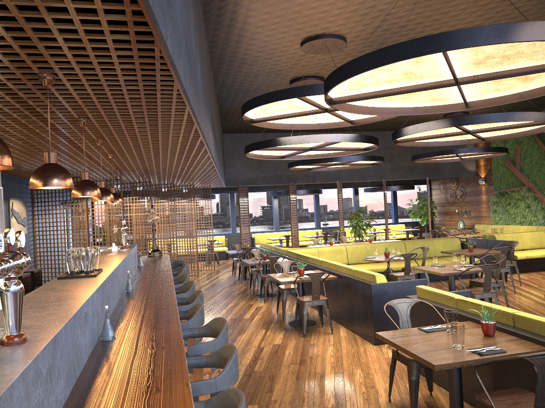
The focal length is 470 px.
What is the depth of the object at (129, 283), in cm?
466.3
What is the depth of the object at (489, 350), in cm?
330.2
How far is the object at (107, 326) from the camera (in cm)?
285.5
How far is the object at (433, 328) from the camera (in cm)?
395.6
